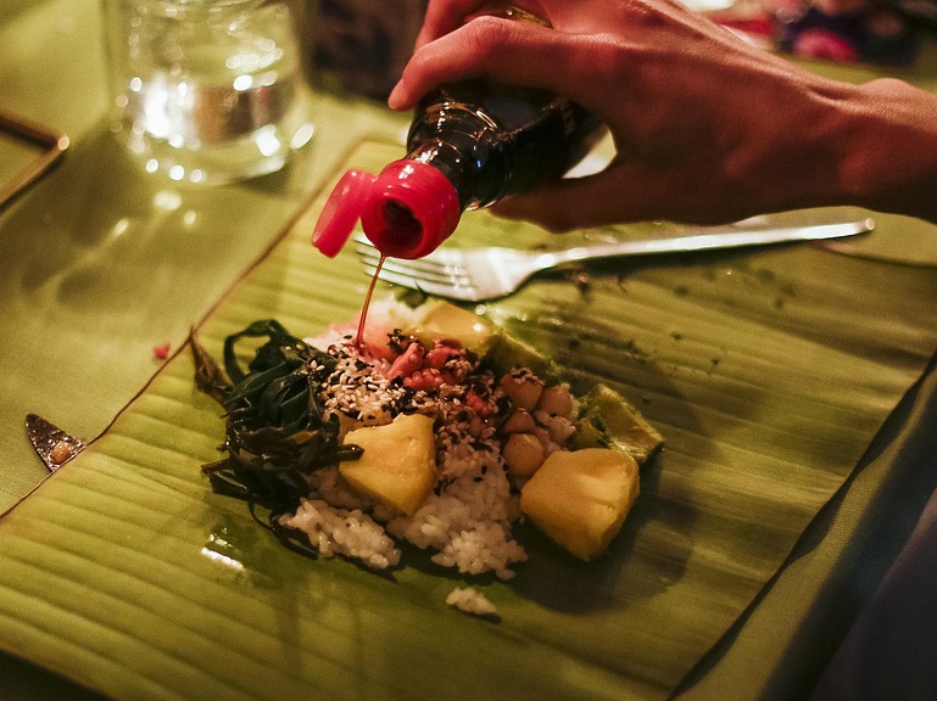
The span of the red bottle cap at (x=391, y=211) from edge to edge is 2.8 centimetres.
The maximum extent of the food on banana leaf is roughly 14.4 centimetres.
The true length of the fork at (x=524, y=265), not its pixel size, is 19.1 centimetres.
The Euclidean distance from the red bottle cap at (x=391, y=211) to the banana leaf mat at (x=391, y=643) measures 13.6 centimetres.
